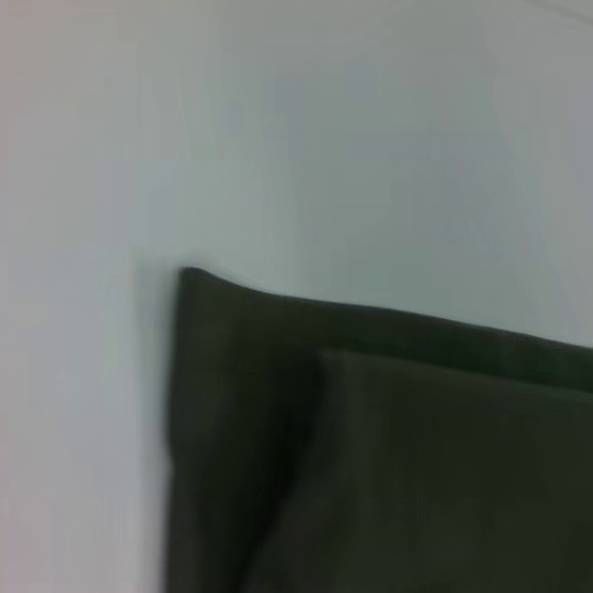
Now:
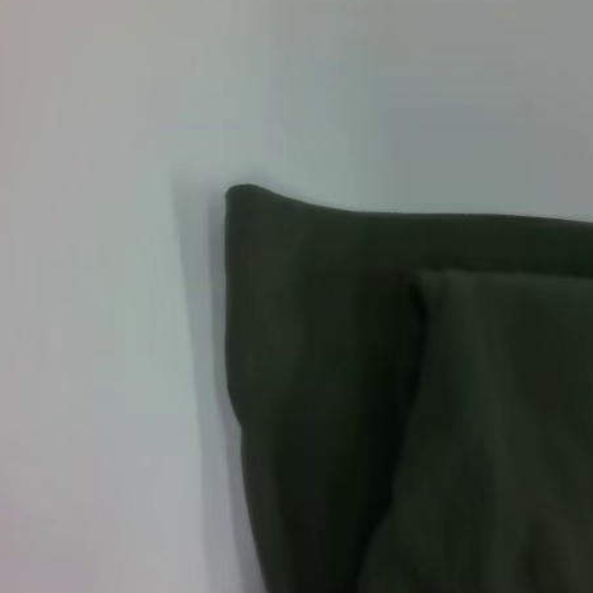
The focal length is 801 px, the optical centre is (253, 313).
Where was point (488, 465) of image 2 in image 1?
[356, 507]
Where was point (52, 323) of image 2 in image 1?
[20, 364]
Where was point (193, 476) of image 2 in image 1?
[121, 497]
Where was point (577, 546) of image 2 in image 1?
[420, 577]
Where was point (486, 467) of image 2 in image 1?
[355, 508]
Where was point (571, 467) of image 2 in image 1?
[422, 514]
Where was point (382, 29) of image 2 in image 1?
[306, 149]
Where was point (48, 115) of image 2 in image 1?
[32, 195]
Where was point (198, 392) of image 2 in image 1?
[132, 429]
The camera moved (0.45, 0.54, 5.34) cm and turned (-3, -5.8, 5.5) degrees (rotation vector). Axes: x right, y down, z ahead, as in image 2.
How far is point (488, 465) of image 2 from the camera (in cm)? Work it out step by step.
Same point in image 1: (356, 507)
Lens distortion: small
With the camera's turn undone = (356, 507) rotated by (3, 5.8, -5.5) degrees = (455, 452)
Disparity in x = 455 − 488 = -33 px
Pixels from centre = 455 − 253 = 202 px
Depth = (focal length × move right − pixels from centre × move ahead) / disparity = (801 × 0.45 − 202 × 5.34) / (-33) = (360.45 − 1078.68) / (-33) = -718.23 / (-33) = 21.8 cm
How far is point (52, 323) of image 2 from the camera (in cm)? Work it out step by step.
Same point in image 1: (20, 364)
Lens distortion: small
With the camera's turn undone = (20, 364) rotated by (3, 5.8, -5.5) degrees = (110, 339)
Disparity in x = 110 − 52 = 58 px
Pixels from centre = 110 − 253 = -143 px
Depth = (focal length × move right − pixels from centre × move ahead) / disparity = (801 × 0.45 − (-143) × 5.34) / 58 = (360.45 − (-763.62)) / 58 = 1124.07 / 58 = 19.4 cm
